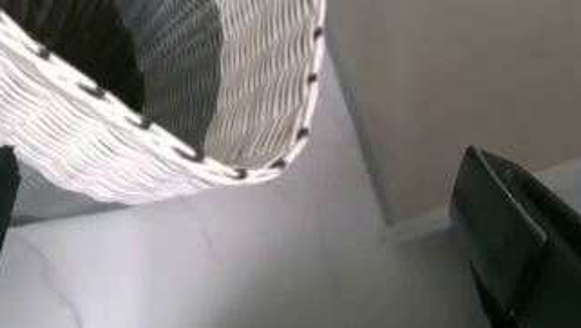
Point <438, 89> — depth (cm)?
Looks like 111.3 centimetres.
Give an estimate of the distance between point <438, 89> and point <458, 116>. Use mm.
64 millimetres or so.
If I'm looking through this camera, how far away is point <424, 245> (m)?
Depth: 1.237 metres.
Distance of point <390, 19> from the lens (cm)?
Maybe 117.8 centimetres.
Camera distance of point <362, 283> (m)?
Maybe 1.095 metres.
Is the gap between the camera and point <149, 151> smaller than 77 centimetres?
yes
